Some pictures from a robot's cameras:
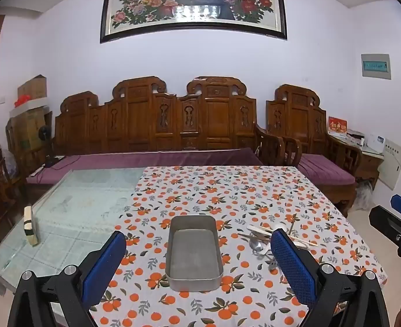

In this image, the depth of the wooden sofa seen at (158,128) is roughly 153 centimetres.
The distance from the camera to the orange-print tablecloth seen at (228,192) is 70 centimetres.
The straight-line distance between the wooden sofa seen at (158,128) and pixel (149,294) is 139 centimetres.
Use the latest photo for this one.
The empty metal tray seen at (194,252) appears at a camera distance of 42 centimetres.
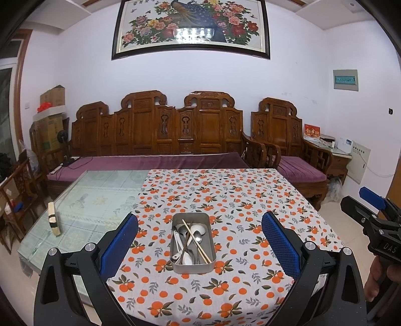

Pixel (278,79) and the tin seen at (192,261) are 190 centimetres apart.
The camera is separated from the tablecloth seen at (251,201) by 67 centimetres.
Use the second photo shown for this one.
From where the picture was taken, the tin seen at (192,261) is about 39 centimetres away.
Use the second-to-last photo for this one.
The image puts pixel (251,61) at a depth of 141 centimetres.
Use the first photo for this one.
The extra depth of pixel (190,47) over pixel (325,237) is 93 centimetres.
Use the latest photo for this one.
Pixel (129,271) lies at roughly 34 centimetres from the camera.
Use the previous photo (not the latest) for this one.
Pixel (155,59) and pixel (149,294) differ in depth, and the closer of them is pixel (149,294).
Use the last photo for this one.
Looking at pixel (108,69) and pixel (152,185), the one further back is pixel (108,69).
